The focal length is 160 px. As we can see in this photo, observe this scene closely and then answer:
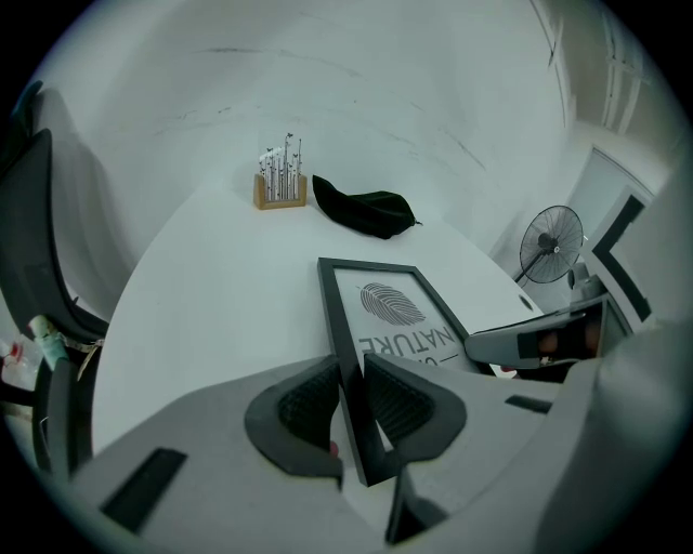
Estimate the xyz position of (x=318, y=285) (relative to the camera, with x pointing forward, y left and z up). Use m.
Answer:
(0.184, 0.032, -0.010)

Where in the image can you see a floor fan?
[553, 246]

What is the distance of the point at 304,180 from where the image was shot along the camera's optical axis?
0.31 metres

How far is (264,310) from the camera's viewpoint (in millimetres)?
143

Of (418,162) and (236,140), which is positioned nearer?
(236,140)

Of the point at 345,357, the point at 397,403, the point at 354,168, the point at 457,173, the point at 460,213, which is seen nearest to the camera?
the point at 397,403

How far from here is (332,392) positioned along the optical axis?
0.09m

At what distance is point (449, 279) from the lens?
285 millimetres

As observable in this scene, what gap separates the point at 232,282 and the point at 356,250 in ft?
0.59

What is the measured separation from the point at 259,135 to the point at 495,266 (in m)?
0.76

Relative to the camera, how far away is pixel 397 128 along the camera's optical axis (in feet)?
1.12

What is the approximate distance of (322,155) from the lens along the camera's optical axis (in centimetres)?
33.8

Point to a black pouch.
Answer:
[362, 207]

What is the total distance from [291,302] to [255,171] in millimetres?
340

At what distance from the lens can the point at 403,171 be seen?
17.42 inches

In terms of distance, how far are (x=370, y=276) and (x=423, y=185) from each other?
1.657 ft

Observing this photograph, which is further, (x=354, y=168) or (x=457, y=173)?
(x=457, y=173)

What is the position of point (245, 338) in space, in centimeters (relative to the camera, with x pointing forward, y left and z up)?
(11.8, 8.4, -5.2)

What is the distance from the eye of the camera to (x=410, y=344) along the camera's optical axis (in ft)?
0.47
